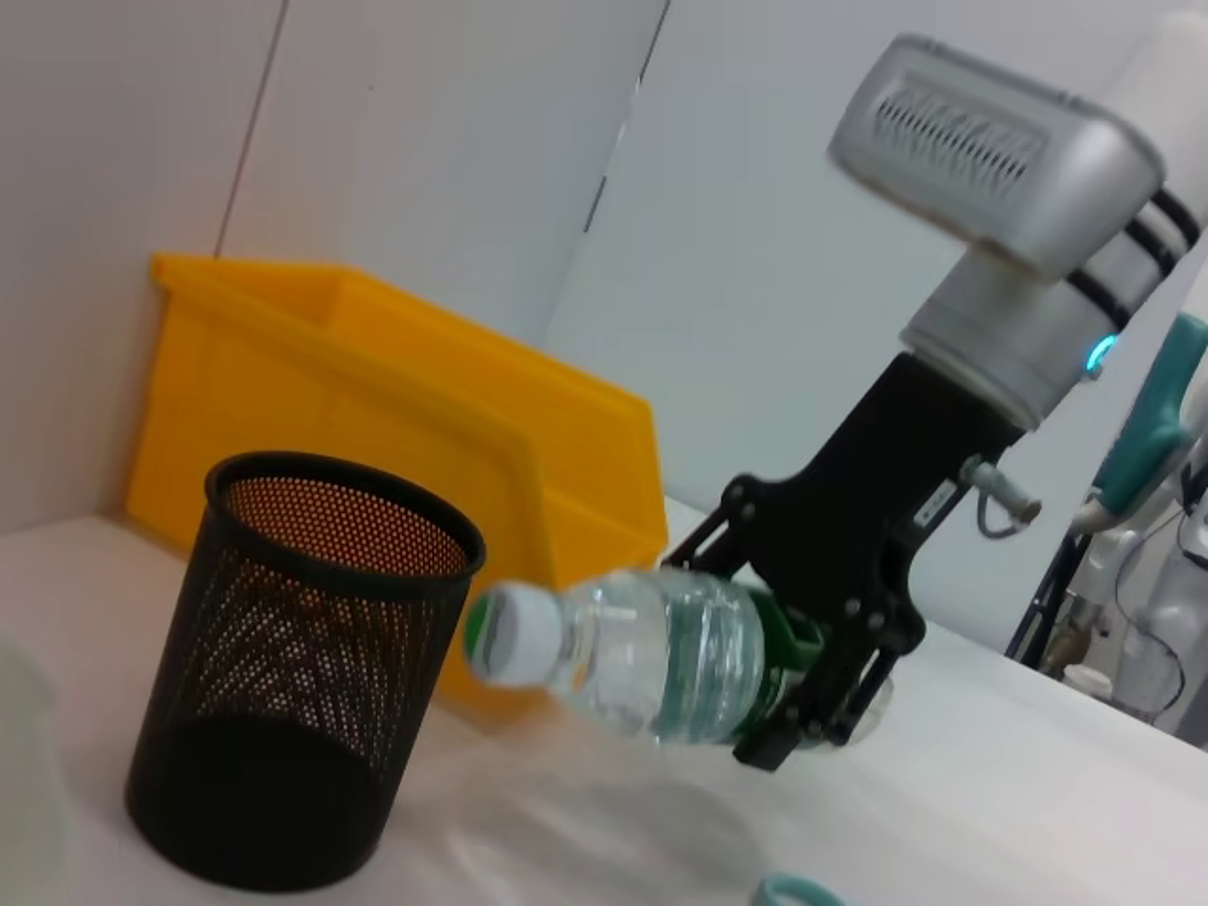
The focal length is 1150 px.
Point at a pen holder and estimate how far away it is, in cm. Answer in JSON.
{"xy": [302, 680], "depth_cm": 31.7}
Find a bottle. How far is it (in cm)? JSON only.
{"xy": [631, 652], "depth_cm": 37.9}
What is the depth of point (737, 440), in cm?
85.7
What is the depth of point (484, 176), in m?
0.703
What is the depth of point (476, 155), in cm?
68.5
